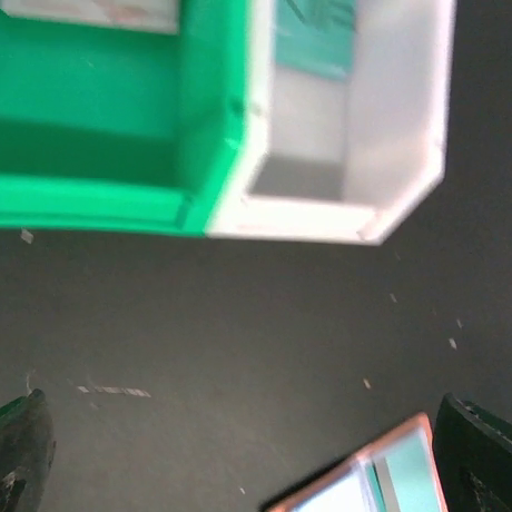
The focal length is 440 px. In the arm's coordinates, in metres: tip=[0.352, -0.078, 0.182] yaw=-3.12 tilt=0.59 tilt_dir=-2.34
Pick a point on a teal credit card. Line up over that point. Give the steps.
Teal credit card: pixel (313, 28)
Going straight down, the gripper lands at: (116, 314)
Error right in the image ≈ 0.119 m
Error up in the image ≈ 0.178 m
Image right, in the arm's axes = (cos(yaw), sin(yaw)) = (cos(-3.12), sin(-3.12)) = (-1.000, -0.022)
Image up, in the arm's axes = (-sin(yaw), cos(yaw)) = (0.022, -1.000)
Move = error right × image right + error up × image up = 0.119 × (-1.000, -0.022) + 0.178 × (0.022, -1.000) = (-0.115, -0.181) m
New position = tip + move = (0.352, -0.078) + (-0.115, -0.181) = (0.237, -0.259) m
Length of the move = √((-0.115)² + (-0.181)²) = 0.214 m
Lined up already (within 0.02 m)? 0.214 ≥ 0.02, so no
